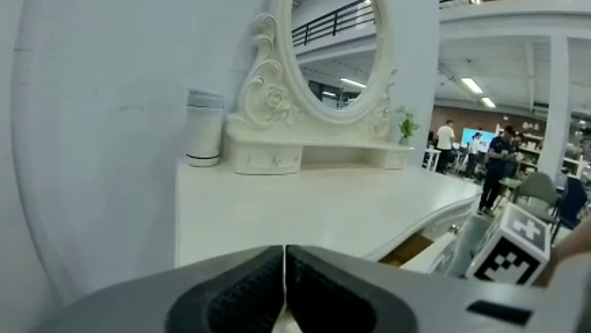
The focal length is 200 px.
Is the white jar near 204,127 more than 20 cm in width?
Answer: no
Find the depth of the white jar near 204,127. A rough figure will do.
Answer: The white jar near 204,127 sits about 46 cm away.
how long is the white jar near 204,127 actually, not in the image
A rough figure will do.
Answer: Maybe 16 cm.
